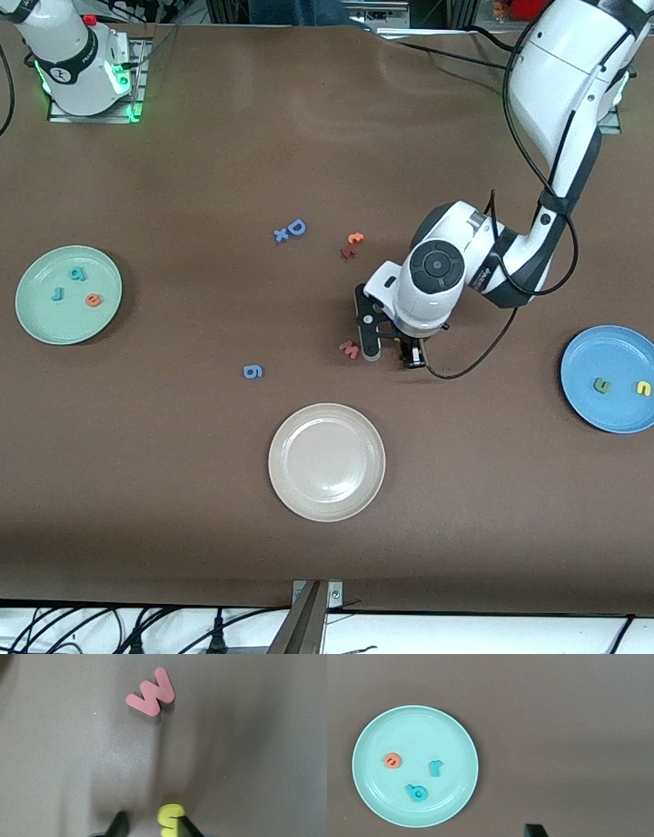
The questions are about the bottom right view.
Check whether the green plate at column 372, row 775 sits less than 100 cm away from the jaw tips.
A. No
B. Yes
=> B
